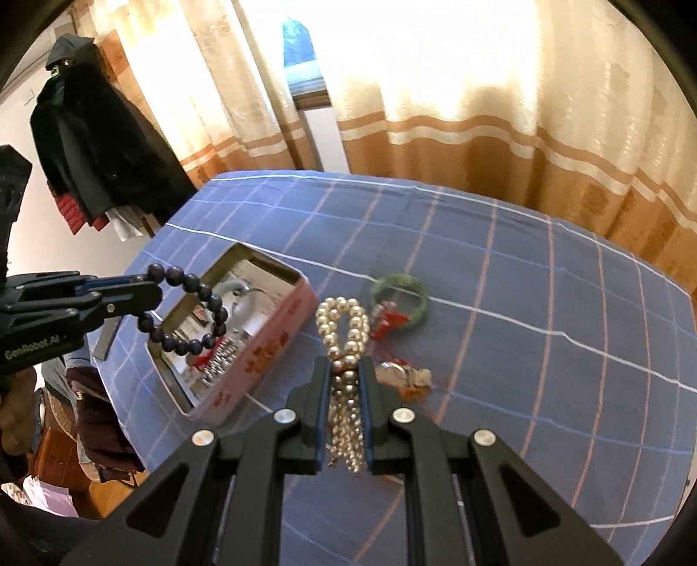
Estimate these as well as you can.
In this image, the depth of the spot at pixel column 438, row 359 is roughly 24.1 cm.
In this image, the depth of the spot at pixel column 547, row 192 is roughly 51.2 cm.
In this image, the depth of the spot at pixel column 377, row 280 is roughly 31.1 cm.
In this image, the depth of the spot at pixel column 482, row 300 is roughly 26.1 cm.
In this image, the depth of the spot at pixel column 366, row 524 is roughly 16.6 cm.
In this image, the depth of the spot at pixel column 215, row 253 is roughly 42.3 cm.
